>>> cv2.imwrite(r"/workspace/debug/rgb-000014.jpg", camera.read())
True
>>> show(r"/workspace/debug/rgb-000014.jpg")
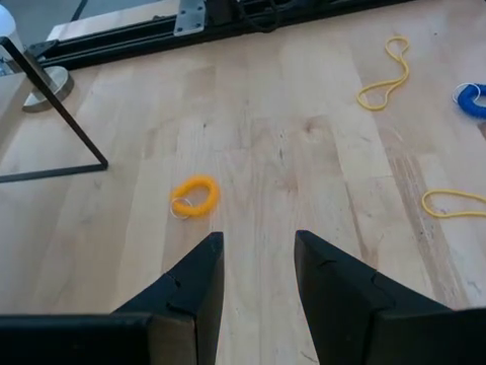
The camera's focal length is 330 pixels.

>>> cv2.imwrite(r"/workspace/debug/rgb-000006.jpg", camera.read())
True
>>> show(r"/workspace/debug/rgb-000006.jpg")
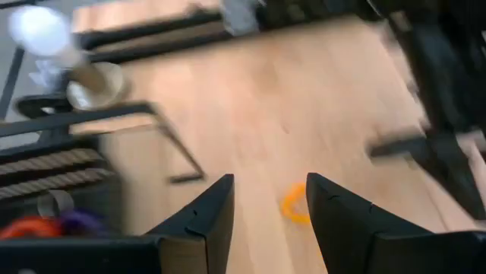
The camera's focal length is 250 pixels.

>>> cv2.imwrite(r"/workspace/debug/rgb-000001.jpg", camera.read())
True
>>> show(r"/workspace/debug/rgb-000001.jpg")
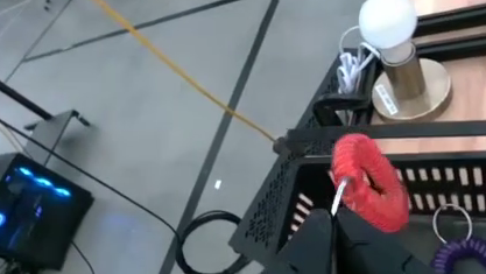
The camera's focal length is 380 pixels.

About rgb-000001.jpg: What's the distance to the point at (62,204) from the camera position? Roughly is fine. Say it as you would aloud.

Two hundred eighteen centimetres

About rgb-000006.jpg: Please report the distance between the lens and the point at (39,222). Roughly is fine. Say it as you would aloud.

Eighteen centimetres

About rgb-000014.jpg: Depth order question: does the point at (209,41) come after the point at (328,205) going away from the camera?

Yes

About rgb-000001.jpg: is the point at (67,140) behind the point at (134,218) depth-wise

Yes

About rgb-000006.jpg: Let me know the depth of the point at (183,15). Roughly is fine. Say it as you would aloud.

Forty-seven centimetres

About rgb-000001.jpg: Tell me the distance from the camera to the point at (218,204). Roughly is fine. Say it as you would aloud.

One hundred seventy-two centimetres

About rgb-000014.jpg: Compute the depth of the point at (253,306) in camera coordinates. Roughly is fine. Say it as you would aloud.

Twenty-eight centimetres

